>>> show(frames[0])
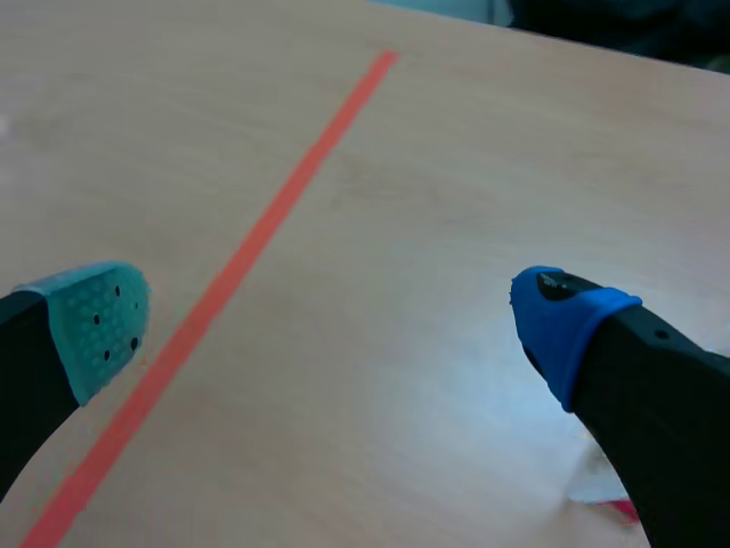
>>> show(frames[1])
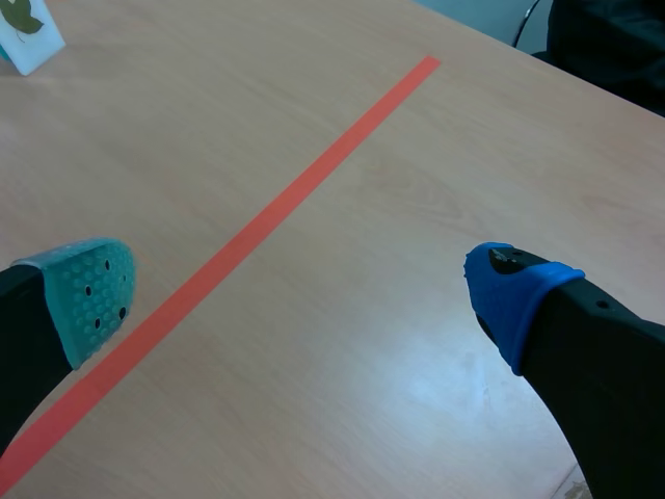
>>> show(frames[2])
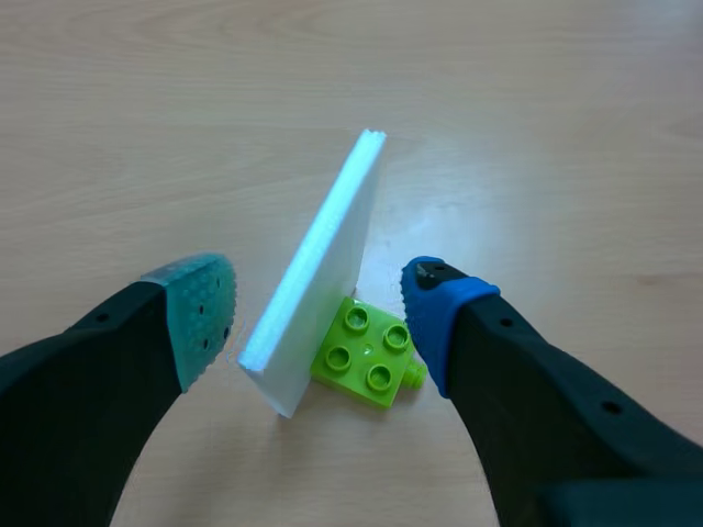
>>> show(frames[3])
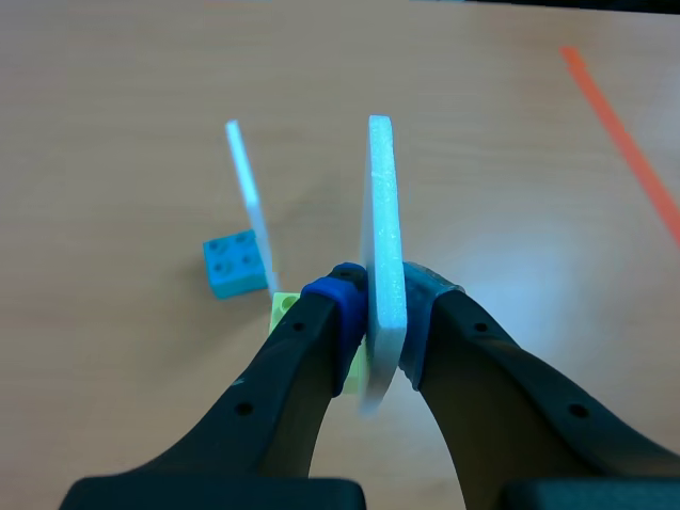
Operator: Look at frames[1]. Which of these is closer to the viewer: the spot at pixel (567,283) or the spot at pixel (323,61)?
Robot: the spot at pixel (567,283)
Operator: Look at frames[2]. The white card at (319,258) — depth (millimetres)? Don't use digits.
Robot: eighty-nine millimetres
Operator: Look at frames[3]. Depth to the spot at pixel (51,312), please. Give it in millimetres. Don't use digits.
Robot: two hundred thirty millimetres
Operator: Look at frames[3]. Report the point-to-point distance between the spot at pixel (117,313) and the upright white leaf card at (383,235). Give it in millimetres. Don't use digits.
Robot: one hundred ninety millimetres
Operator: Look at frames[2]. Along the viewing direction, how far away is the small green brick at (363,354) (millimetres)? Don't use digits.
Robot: one hundred fifty-eight millimetres
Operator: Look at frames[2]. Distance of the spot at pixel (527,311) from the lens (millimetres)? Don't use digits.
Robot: one hundred ninety millimetres
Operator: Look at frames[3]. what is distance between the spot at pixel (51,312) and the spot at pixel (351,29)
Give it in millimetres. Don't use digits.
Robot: three hundred fifty-two millimetres
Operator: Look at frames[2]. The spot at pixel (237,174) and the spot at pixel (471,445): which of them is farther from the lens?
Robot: the spot at pixel (237,174)
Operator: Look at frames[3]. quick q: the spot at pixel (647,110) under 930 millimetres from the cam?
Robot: yes
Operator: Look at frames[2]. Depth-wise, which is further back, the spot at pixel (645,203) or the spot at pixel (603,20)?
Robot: the spot at pixel (603,20)
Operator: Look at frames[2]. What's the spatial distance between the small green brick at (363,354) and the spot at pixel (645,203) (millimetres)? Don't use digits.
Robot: one hundred sixty-nine millimetres
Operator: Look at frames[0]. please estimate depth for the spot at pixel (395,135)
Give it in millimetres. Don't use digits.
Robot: four hundred thirty-five millimetres
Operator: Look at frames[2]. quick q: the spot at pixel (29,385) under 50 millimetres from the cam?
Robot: no
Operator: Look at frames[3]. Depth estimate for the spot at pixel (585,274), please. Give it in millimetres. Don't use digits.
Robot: two hundred seventy millimetres
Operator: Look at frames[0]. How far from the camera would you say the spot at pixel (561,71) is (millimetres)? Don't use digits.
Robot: four hundred eighty-three millimetres
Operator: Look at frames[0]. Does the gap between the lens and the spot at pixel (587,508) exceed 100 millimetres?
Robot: yes
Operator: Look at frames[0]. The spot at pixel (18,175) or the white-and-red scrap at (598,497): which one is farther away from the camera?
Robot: the spot at pixel (18,175)
